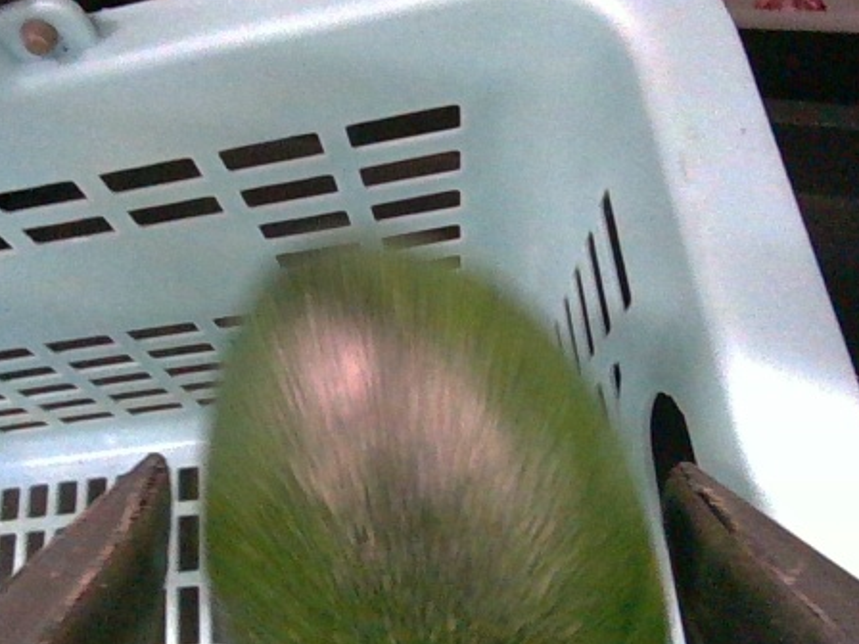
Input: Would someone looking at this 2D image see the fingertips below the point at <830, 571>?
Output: No.
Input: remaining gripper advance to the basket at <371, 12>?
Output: For the fingertips to be even with the basket at <371, 12>, the arm must advance 0.077 metres.
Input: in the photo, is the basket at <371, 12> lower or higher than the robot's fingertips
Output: The basket at <371, 12> is higher in the photo.
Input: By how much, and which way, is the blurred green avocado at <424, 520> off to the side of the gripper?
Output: Taken left-right from the claw, the blurred green avocado at <424, 520> is located 0.001 metres to the right.
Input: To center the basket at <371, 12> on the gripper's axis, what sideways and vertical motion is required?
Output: The alignment correction needed for the basket at <371, 12> in the gripper's own frame is 0.004 metres to the left and 0.047 metres up.
